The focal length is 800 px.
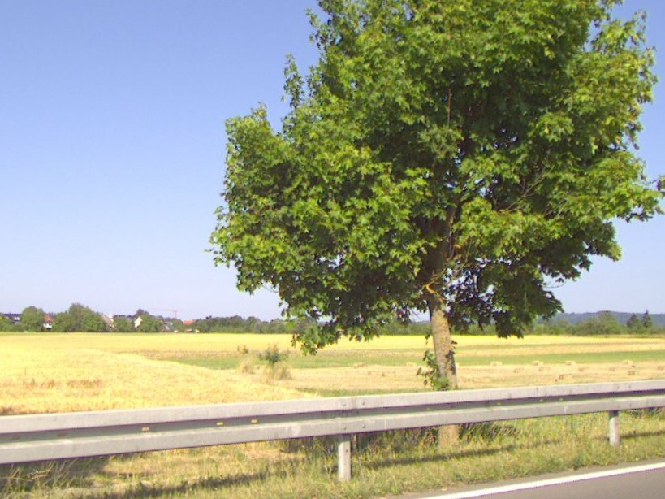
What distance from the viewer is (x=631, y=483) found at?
7.36 m

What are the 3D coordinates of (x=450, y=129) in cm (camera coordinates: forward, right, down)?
(1090, 144, -147)

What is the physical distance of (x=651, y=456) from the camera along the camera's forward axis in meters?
8.65

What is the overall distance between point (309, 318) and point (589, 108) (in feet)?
14.2

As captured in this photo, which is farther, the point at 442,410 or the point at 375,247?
the point at 375,247

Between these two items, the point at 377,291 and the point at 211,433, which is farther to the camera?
the point at 377,291

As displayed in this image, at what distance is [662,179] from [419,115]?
110 inches

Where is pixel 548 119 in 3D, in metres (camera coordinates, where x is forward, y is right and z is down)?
(10.72, 2.58, -1.52)

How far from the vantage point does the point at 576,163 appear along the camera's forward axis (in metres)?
11.2

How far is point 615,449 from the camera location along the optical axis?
8909mm

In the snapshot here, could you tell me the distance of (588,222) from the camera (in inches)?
459

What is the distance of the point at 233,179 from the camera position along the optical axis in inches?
516

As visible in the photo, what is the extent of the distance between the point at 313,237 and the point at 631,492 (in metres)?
4.78

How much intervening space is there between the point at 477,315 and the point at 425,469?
323 inches

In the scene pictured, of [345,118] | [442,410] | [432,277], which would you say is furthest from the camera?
[432,277]

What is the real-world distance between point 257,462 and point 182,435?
9836 millimetres

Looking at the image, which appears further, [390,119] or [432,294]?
[432,294]

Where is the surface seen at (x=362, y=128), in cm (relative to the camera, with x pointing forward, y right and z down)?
(1069, 33, -149)

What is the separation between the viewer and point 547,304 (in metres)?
12.8

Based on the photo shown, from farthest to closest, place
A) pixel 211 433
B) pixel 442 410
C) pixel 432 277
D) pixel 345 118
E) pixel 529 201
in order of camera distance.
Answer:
pixel 432 277 > pixel 529 201 > pixel 345 118 > pixel 442 410 > pixel 211 433

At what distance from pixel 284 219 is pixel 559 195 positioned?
3448 mm

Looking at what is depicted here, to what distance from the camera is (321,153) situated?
10.4 m

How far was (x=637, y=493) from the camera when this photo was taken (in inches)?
272
